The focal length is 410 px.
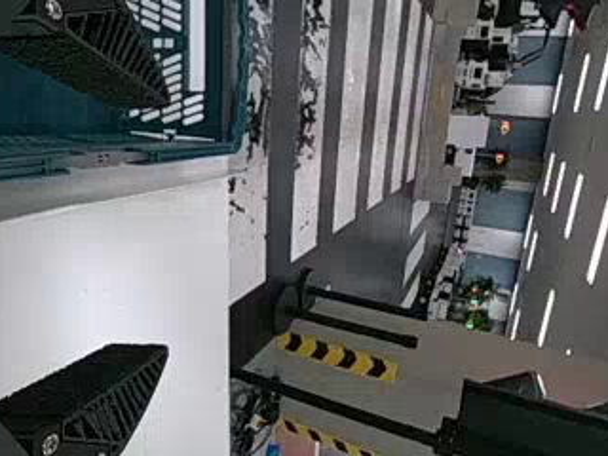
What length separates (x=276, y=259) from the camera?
2.568m

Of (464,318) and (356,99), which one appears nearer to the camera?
(356,99)

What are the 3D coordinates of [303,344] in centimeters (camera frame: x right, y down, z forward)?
(-0.2, 75.5, 266.7)

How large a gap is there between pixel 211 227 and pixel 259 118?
5.185ft

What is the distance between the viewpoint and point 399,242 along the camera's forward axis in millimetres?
6109

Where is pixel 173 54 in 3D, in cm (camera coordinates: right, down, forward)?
(-12.7, -17.1, 40.8)

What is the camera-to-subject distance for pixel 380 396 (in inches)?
99.93

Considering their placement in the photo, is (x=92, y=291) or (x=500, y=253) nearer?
(x=92, y=291)

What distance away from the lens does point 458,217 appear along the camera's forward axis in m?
15.253

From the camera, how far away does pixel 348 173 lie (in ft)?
11.492

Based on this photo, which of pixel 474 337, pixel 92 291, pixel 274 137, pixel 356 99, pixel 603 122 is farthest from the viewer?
pixel 603 122

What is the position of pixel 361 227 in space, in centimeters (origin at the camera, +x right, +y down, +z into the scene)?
(58.9, -1.0, 414.3)

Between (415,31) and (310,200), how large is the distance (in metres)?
3.090

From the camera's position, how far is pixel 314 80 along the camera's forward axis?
2.602 meters

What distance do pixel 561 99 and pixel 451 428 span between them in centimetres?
1308.1

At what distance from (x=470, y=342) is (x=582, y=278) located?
4461 millimetres

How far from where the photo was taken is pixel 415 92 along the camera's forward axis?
5.326 meters

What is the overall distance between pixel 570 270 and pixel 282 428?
6.152 meters

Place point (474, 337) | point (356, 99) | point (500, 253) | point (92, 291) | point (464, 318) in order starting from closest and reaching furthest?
point (92, 291) → point (474, 337) → point (356, 99) → point (464, 318) → point (500, 253)

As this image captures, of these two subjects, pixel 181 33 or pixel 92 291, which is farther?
pixel 92 291

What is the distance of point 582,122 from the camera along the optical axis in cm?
813.3

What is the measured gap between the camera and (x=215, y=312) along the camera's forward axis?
690 millimetres

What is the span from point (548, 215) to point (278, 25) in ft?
33.337
